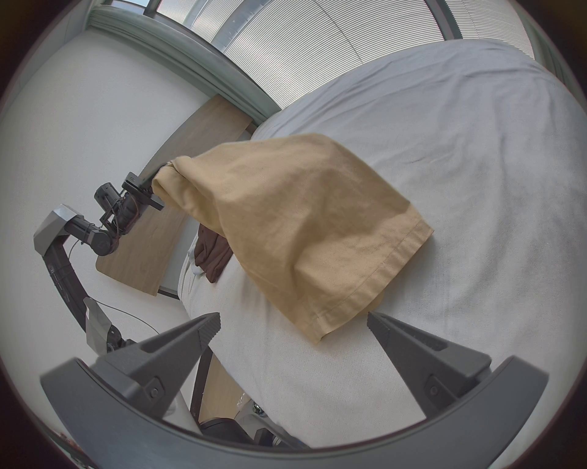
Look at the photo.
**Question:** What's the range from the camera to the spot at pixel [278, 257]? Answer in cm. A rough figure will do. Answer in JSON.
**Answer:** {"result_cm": 15}

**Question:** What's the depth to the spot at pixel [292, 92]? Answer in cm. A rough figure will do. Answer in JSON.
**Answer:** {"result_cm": 98}

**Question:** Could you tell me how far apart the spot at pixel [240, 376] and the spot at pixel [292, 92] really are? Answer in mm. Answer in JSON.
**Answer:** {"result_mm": 1584}

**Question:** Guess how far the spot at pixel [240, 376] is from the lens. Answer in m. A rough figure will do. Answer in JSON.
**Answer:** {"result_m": 0.24}

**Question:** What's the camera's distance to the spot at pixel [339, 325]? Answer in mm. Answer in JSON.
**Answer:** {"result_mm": 146}

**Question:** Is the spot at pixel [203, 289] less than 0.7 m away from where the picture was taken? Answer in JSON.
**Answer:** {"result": true}

